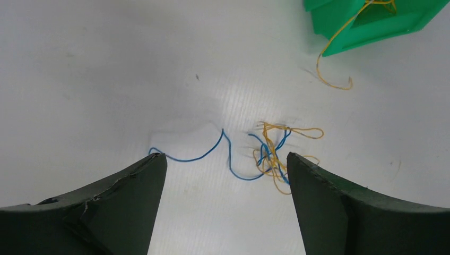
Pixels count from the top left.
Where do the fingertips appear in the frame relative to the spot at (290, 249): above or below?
above

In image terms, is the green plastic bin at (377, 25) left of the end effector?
nope

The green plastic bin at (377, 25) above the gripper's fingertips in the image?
yep

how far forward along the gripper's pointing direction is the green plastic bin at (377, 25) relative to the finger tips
approx. 15.6 cm

